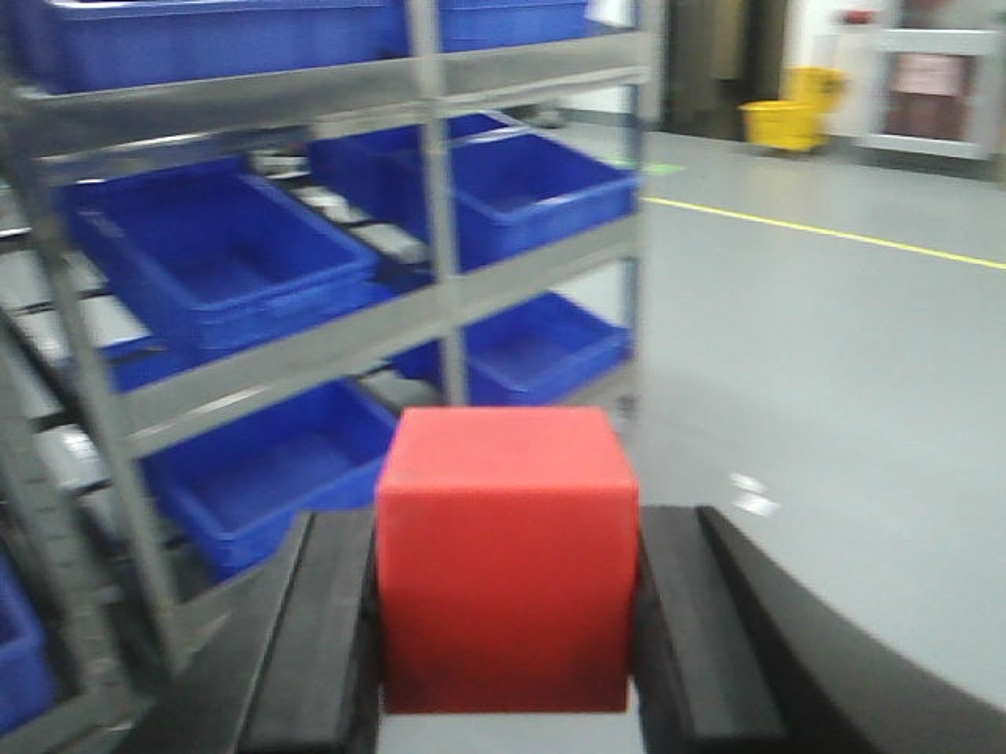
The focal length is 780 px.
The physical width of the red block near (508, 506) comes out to 3.2 centimetres.
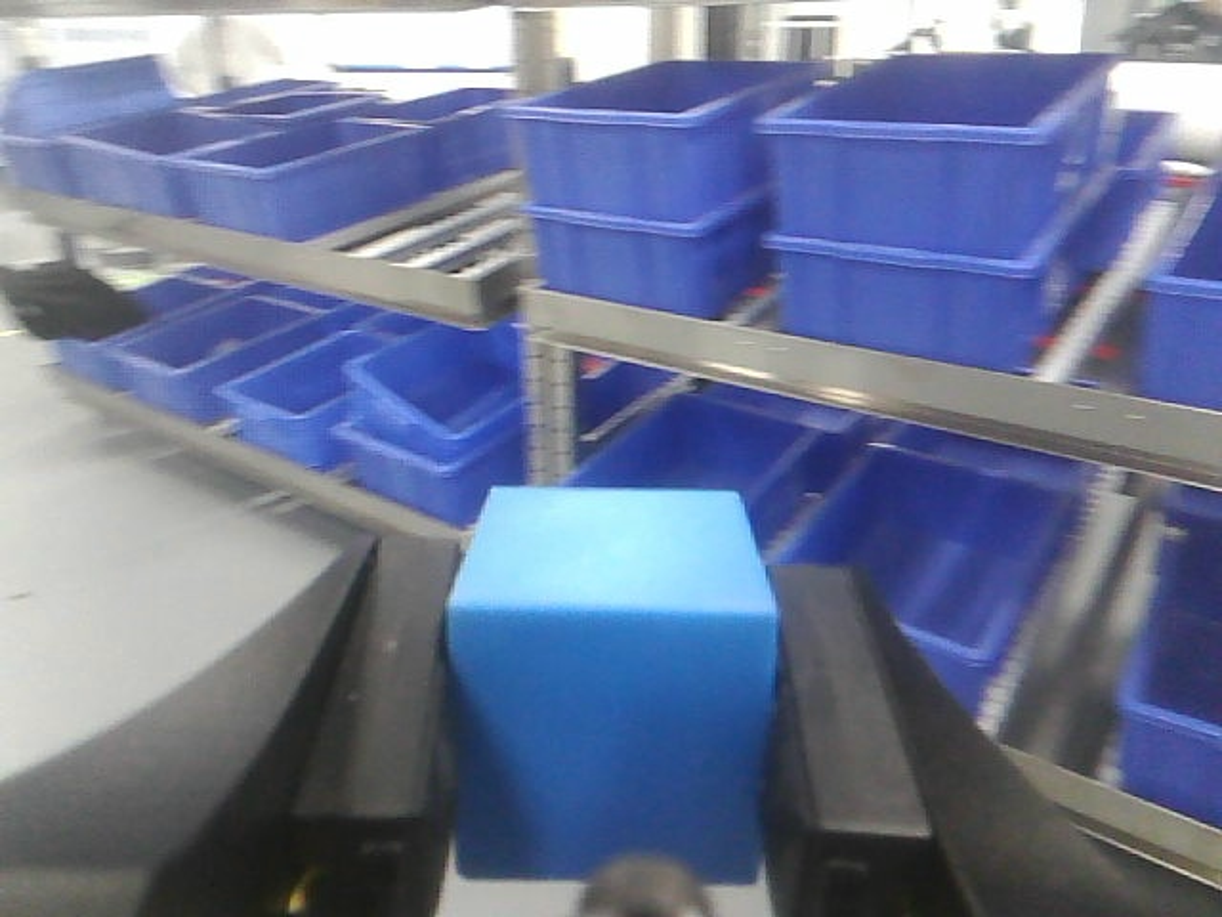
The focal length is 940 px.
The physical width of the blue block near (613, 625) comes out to 3.2 centimetres.
